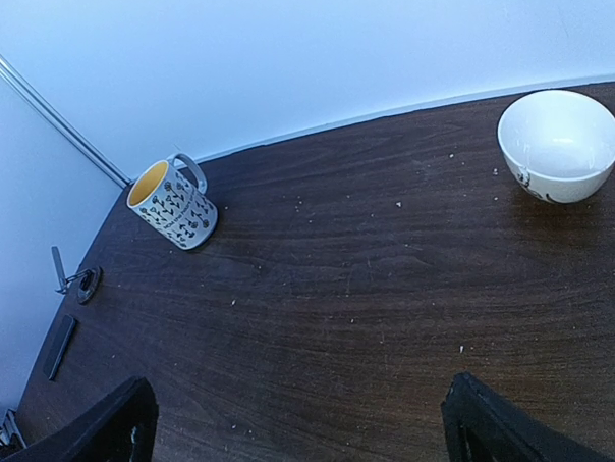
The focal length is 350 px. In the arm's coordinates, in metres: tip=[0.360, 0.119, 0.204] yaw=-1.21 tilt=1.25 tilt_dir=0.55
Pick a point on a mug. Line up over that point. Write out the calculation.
Mug: pixel (172, 206)
Where the gripper would land: (425, 442)
Error right in the image ≈ -0.253 m
Error up in the image ≈ 0.306 m
Image right, in the arm's axes = (cos(yaw), sin(yaw)) = (cos(-1.21), sin(-1.21)) = (0.353, -0.936)
Image up, in the arm's axes = (-sin(yaw), cos(yaw)) = (0.936, 0.353)
Move = error right × image right + error up × image up = -0.253 × (0.353, -0.936) + 0.306 × (0.936, 0.353) = (0.197, 0.345) m
Target = tip + move = (0.360, 0.119) + (0.197, 0.345) = (0.557, 0.464) m
Length of the move = √(0.197² + 0.345²) = 0.397 m
Lined up before moving (within 0.02 m)? 0.397 ≥ 0.02, so no
